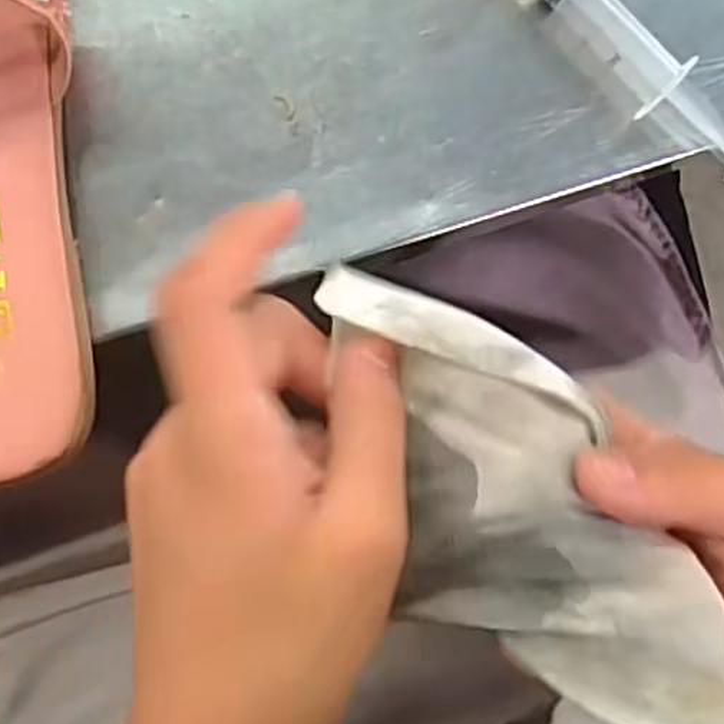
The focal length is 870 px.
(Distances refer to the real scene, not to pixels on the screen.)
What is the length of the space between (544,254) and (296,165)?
191 millimetres

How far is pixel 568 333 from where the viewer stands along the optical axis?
16.88 inches

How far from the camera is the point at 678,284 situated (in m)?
0.44

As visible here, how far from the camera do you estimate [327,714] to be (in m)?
0.23

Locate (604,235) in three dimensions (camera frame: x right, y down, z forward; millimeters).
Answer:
(126, -66, 445)

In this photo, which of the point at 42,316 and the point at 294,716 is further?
the point at 42,316

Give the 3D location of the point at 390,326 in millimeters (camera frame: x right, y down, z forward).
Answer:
(8, -10, 250)

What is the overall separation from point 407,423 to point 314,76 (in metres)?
0.12

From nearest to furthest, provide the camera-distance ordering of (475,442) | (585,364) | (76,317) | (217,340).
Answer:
(217,340) → (475,442) → (76,317) → (585,364)

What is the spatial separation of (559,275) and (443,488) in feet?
0.73

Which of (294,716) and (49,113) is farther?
(49,113)

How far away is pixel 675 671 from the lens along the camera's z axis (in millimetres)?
239

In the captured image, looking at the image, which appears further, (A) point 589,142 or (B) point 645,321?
(B) point 645,321

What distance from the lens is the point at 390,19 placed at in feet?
0.95

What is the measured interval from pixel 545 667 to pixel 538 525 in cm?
4.6

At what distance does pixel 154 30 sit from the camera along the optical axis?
0.28 m

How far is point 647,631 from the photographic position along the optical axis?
236 mm

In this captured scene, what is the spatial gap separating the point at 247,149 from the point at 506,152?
8.8cm

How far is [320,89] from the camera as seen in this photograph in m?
0.29

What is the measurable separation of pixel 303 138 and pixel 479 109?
61 mm

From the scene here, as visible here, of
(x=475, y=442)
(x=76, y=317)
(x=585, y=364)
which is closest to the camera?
(x=475, y=442)

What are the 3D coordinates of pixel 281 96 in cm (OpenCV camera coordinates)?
(-2.7, -8.8, 28.8)

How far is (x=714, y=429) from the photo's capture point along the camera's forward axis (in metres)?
0.42
